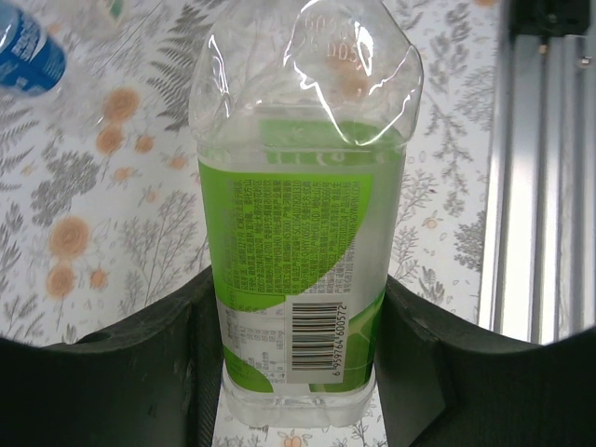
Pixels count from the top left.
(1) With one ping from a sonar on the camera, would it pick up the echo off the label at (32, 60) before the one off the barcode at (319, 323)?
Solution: no
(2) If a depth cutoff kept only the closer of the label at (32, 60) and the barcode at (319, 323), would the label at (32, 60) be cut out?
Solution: yes
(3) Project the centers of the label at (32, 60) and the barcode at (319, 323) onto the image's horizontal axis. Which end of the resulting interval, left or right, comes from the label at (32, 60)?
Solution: left
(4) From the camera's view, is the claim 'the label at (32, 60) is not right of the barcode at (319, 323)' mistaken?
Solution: no
